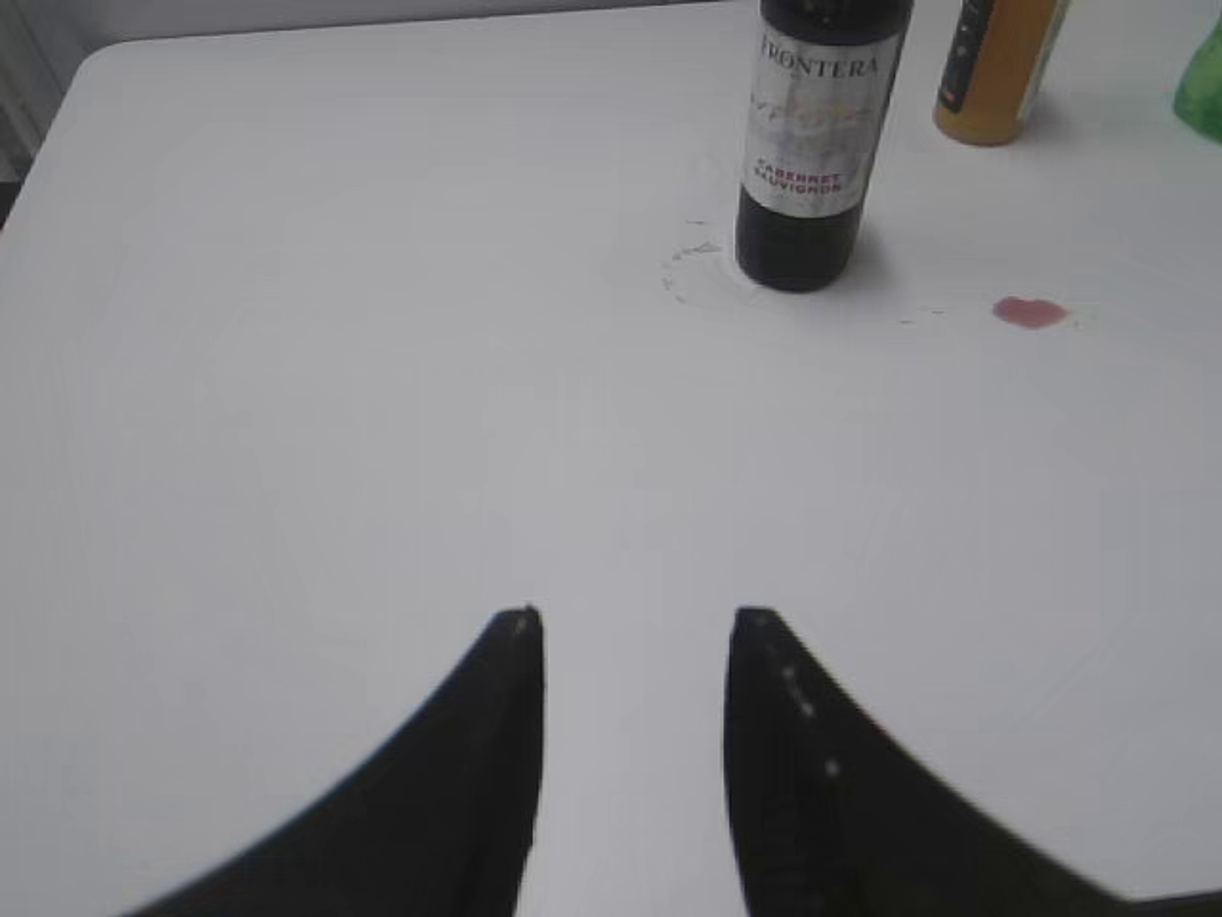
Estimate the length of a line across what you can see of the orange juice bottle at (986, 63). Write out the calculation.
Actual size ~ 5.0 cm
Opposite edges: (950, 53), (1042, 79)
Size in pixels = sqrt((1042 - 950)**2 + (79 - 53)**2) = 96 px
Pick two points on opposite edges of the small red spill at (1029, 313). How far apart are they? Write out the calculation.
Actual size ~ 3.3 cm
Opposite edges: (993, 310), (1065, 317)
Size in pixels = sqrt((1065 - 993)**2 + (317 - 310)**2) = 72 px
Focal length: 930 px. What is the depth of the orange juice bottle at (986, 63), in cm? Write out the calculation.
Depth = focal length * actual size / size in pixels = 930 * 5.0 / 96 = 48.4 cm
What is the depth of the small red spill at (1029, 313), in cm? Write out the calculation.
Depth = focal length * actual size / size in pixels = 930 * 3.3 / 72 = 42.6 cm
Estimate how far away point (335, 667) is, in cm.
33.9
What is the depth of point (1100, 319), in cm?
44.2
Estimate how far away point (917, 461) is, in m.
0.393
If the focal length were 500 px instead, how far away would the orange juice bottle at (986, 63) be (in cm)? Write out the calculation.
Depth = focal length * actual size / size in pixels = 500 * 5.0 / 96 = 26.0 cm
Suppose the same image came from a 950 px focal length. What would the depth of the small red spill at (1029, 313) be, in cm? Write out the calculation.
Depth = focal length * actual size / size in pixels = 950 * 3.3 / 72 = 43.5 cm
